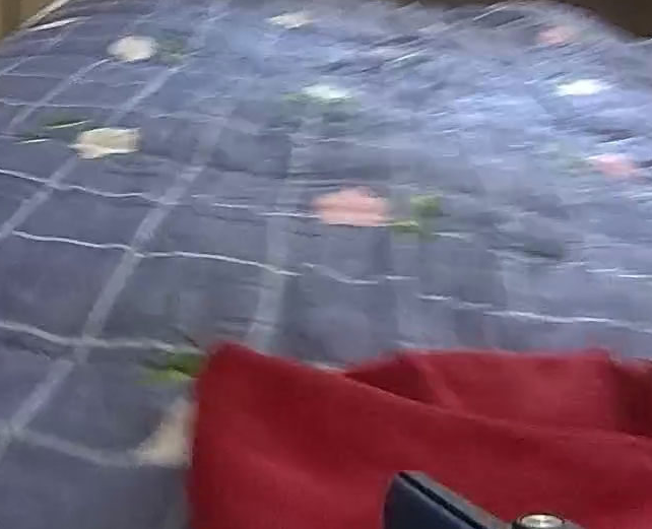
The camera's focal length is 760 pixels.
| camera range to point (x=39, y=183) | 15.2in |
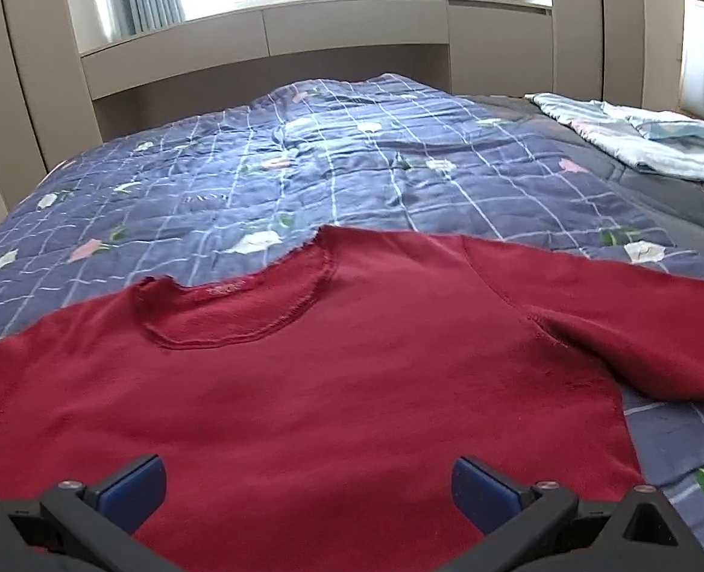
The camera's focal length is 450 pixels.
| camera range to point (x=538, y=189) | 18.3in |
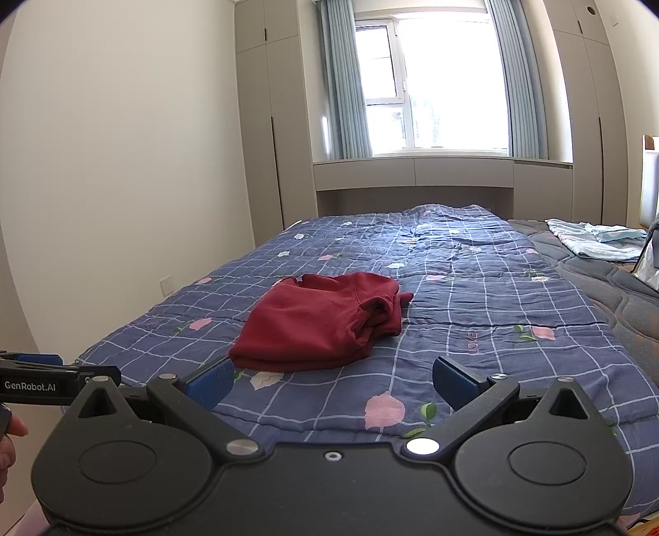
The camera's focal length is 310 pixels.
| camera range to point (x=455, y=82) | 81.1in |
